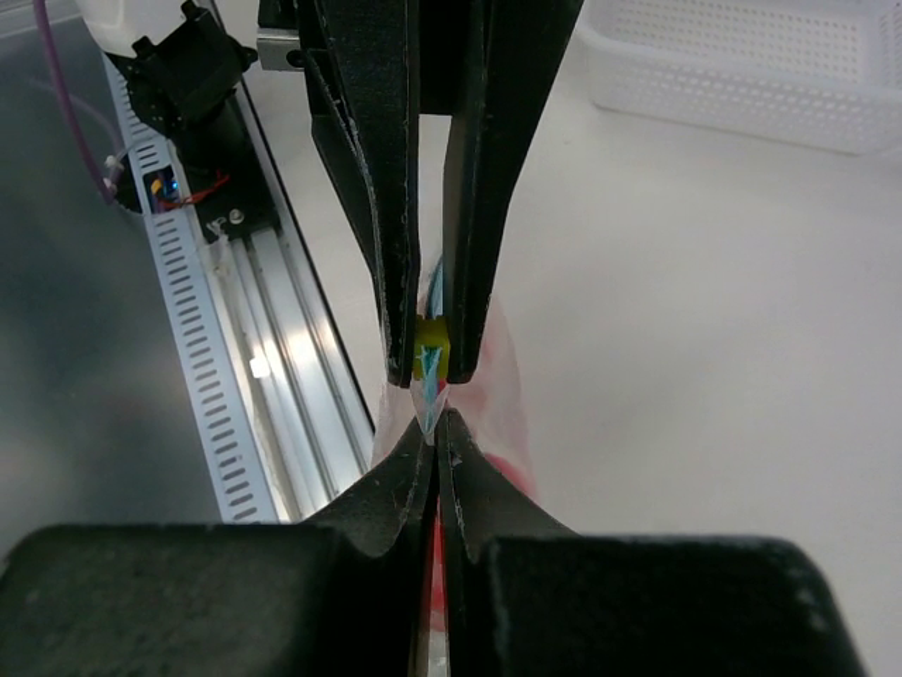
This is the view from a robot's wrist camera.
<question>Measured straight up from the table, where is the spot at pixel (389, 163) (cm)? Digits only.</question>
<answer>35.3</answer>
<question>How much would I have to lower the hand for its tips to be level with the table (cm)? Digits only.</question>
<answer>28.9</answer>
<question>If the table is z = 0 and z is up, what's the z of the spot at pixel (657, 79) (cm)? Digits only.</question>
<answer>6.6</answer>
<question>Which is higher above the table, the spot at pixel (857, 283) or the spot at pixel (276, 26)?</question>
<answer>spot at pixel (276, 26)</answer>
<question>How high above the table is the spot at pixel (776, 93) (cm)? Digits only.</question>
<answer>7.7</answer>
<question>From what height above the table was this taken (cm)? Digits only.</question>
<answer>43.5</answer>
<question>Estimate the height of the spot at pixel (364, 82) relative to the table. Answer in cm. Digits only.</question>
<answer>36.3</answer>
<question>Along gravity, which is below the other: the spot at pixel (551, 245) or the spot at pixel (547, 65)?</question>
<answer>spot at pixel (551, 245)</answer>
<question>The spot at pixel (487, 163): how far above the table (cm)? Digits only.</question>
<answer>35.0</answer>
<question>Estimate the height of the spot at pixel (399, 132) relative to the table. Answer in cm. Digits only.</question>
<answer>35.6</answer>
